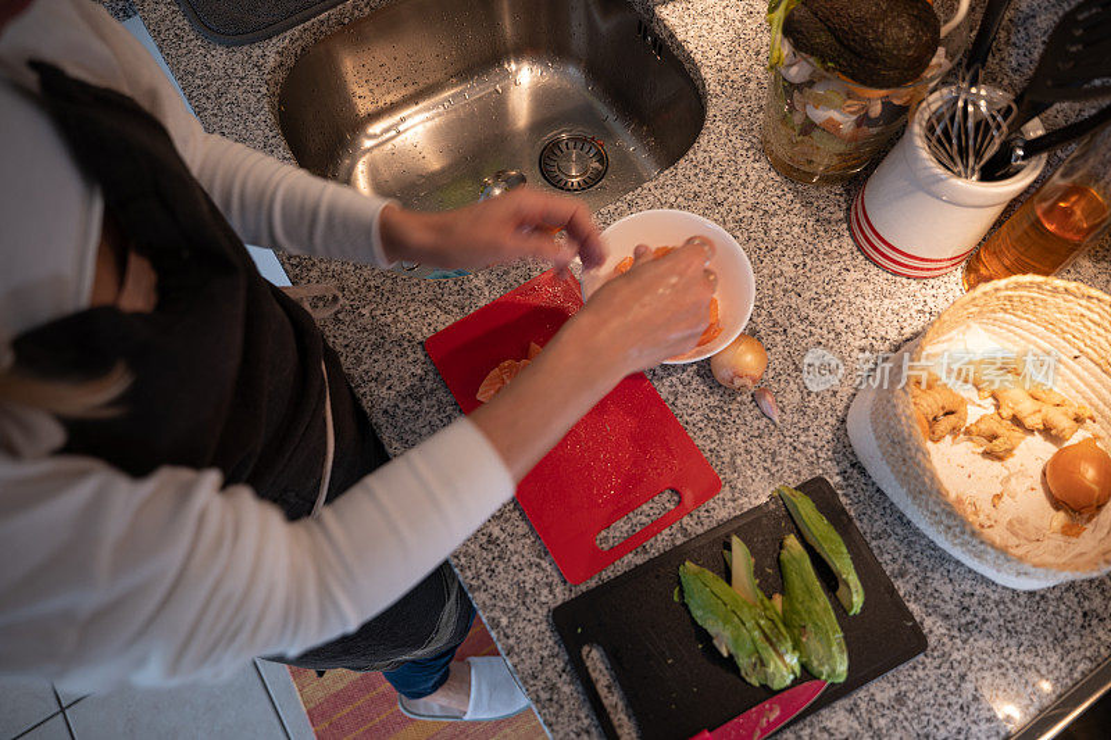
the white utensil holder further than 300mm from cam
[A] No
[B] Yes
B
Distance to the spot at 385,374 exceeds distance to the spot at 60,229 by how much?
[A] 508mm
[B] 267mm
B
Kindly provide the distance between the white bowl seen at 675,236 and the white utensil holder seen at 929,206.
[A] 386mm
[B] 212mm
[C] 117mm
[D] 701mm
B
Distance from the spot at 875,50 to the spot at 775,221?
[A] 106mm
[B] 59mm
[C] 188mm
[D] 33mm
C
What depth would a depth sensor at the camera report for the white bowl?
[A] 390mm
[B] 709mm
B
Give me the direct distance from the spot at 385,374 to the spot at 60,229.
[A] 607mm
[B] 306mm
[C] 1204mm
B
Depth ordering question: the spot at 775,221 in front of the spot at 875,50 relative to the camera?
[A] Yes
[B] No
B
